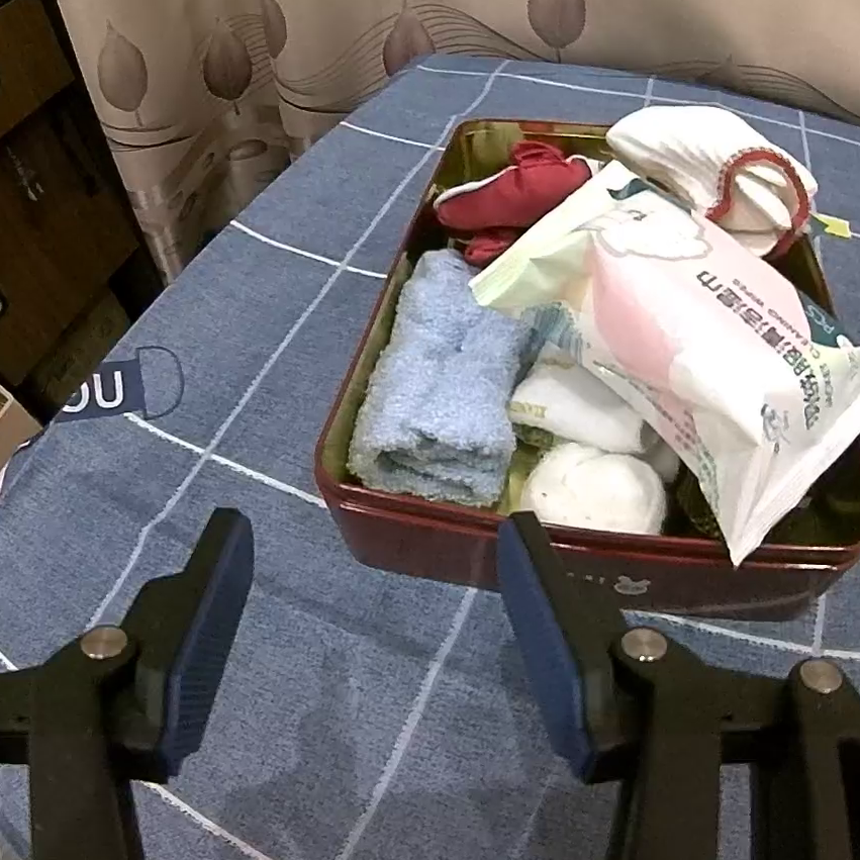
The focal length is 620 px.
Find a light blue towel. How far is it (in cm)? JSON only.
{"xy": [432, 433], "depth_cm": 20.2}
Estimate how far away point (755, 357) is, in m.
0.14
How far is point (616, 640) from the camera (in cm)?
7.8
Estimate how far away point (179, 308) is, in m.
0.31
